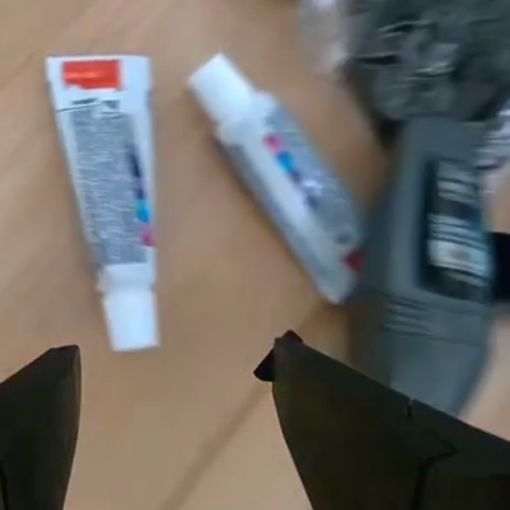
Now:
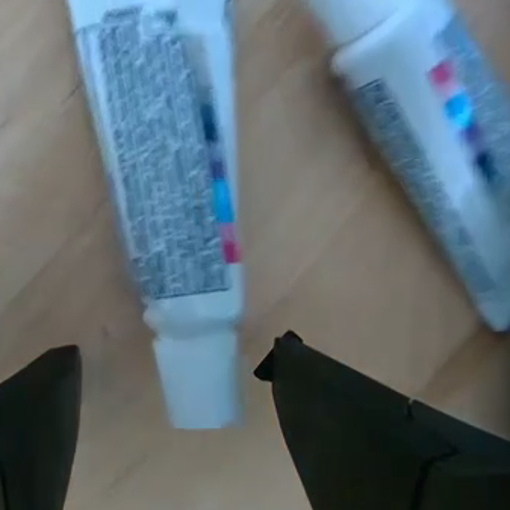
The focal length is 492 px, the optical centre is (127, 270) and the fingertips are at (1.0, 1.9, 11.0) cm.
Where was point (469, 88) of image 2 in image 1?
[291, 149]
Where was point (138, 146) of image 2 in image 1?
[93, 178]
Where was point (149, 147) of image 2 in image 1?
[100, 179]
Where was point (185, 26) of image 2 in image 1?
[122, 109]
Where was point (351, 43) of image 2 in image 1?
[223, 123]
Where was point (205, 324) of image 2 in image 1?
[133, 282]
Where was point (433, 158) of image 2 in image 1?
[275, 190]
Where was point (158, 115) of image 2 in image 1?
[105, 161]
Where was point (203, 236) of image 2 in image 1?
[131, 230]
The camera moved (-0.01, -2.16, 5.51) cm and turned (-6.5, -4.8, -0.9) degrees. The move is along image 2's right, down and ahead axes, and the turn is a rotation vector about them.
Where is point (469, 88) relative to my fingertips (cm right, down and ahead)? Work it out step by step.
Match in image 1: (291, 149)
Lens distortion: small
With the camera's turn undone = (291, 149) rotated by (6.5, 4.8, 0.9) degrees = (348, 86)
Shift in x = 348 − 469 = -121 px
Pixels from centre = 348 − 127 = 221 px
Depth = (focal length × move right − pixels from centre × move ahead) ÷ shift = (492 × (-0.01) − 221 × 5.51) ÷ (-121) = (-4.92 − 1217.71) ÷ (-121) = -1222.63 ÷ (-121) = 10.1 cm
Right of the camera = (x − centre x) × depth ÷ focal length = (469 − 127) × 10.1 ÷ 492 = 7.0 cm
Down from the camera = (y − centre y) × depth ÷ focal length = (88 − 270) × 10.1 ÷ 492 = -3.7 cm
From the fingertips = (right, down, depth) − fingertips = (7.0, -3.7, 10.1) − (1.0, 1.9, 11.0) = (6.0, -5.6, -0.9) cm
Would the fingertips close on that exact spot? no
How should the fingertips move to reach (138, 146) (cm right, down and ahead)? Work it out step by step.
Match in image 1: (93, 178)
Lens distortion: small
With the camera's turn undone = (93, 178) rotated by (6.5, 4.8, 0.9) degrees = (136, 119)
Shift in y = 119 − 146 = -27 px
Pixels from centre = 119 − 270 = -151 px
Depth = (focal length × move down − pixels from centre × move ahead) ÷ shift = (492 × (-2.16) − (-151) × 5.51) ÷ (-27) = (-1062.72 − (-832.01)) ÷ (-27) = -230.71 ÷ (-27) = 8.5 cm
Right of the camera = (x − centre x) × depth ÷ focal length = (138 − 127) × 8.5 ÷ 492 = 0.2 cm
Down from the camera = (y − centre y) × depth ÷ focal length = (146 − 270) × 8.5 ÷ 492 = -2.1 cm
From the fingertips = (right, down, depth) − fingertips = (0.2, -2.1, 8.5) − (1.0, 1.9, 11.0) = (-0.8, -4.0, -2.5) cm
Would the fingertips close on that exact spot? no
